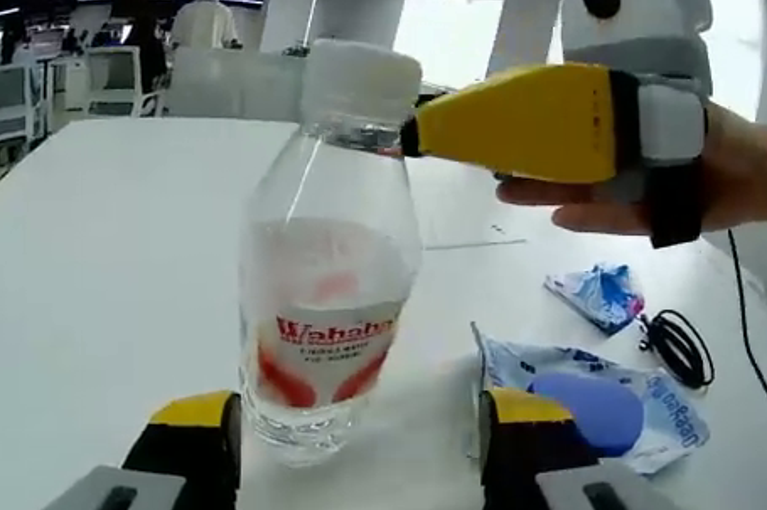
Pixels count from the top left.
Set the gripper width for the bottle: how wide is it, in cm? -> about 5.2 cm
